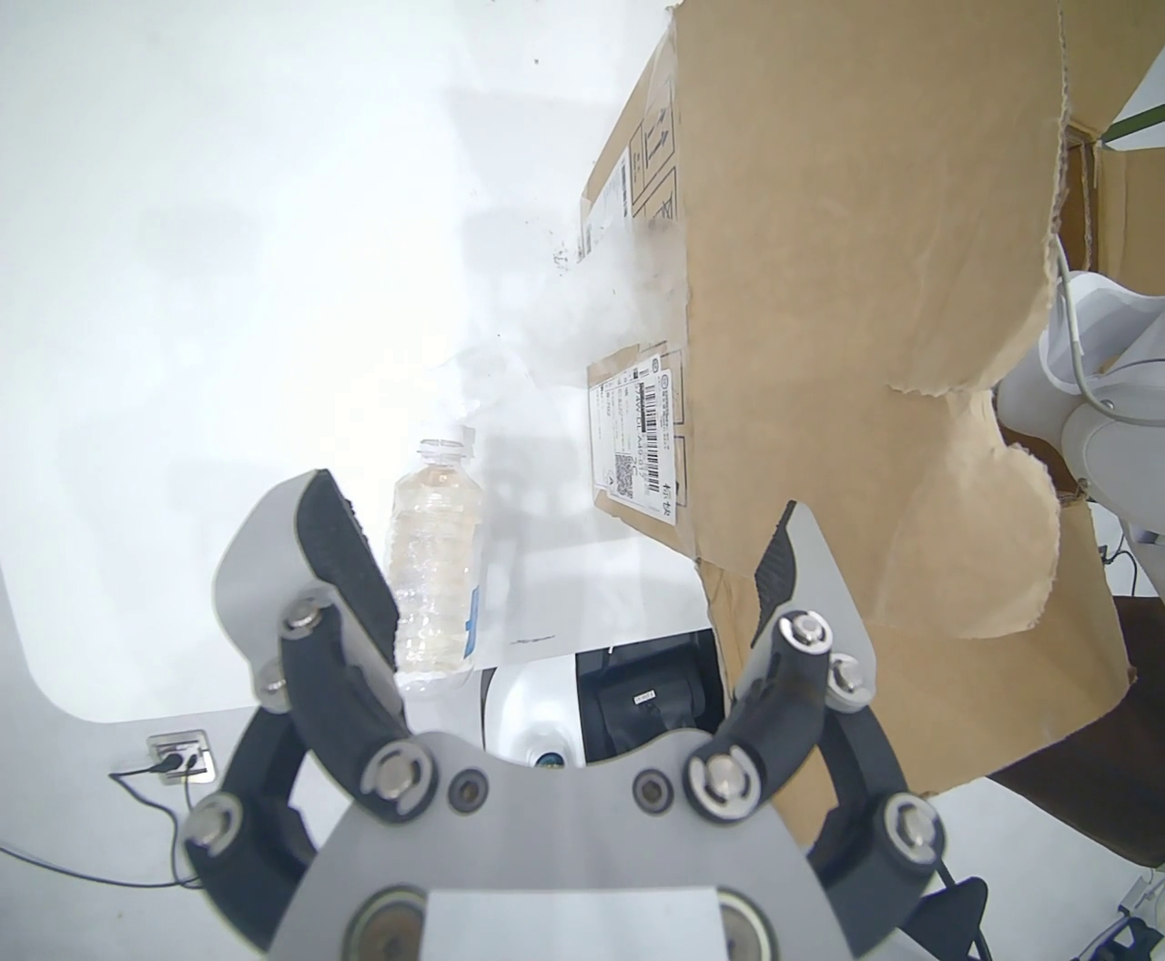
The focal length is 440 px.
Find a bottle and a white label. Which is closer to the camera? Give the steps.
Bottle: at (434, 541), depth: about 33.4 cm
White label: at (633, 439), depth: about 25.1 cm
Depths: 25.1 < 33.4
Answer: white label
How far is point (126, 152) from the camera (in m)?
0.300
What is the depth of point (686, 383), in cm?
18.7
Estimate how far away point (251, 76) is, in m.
0.314
